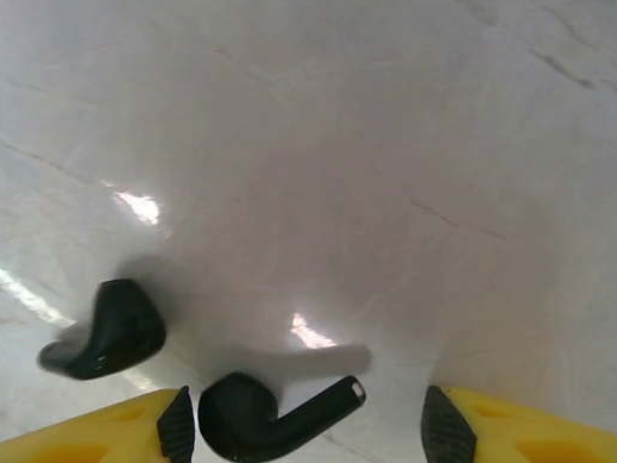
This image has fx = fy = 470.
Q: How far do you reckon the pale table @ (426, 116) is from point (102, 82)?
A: about 52 mm
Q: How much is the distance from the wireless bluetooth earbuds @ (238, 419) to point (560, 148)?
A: about 71 mm
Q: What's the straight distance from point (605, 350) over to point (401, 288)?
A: about 37 mm
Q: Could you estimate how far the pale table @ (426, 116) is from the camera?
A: about 71 mm
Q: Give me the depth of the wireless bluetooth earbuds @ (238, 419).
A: about 86 mm
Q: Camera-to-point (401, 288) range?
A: about 83 mm
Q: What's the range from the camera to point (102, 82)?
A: about 76 mm
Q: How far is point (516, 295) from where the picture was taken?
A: about 80 mm
